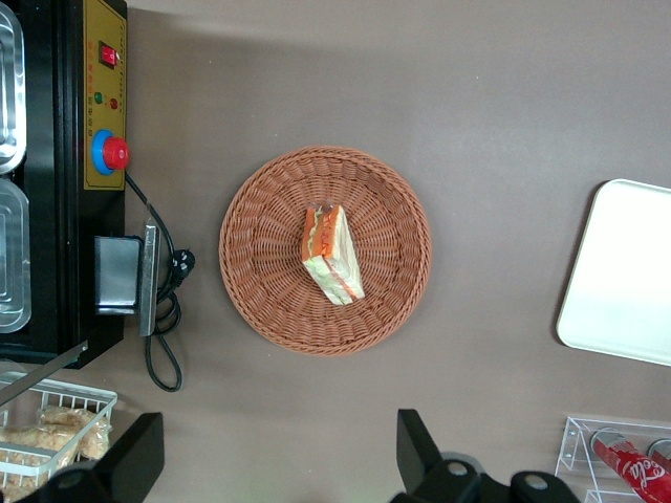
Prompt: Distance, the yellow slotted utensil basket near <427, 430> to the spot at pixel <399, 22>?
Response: can't see any yellow slotted utensil basket

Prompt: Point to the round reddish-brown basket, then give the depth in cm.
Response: <263, 304>, 59.9 centimeters

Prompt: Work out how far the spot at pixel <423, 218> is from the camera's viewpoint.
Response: approximately 55.3 centimeters

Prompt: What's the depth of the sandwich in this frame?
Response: approximately 48.4 centimeters

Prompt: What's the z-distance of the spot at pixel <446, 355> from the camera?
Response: approximately 64.2 centimeters

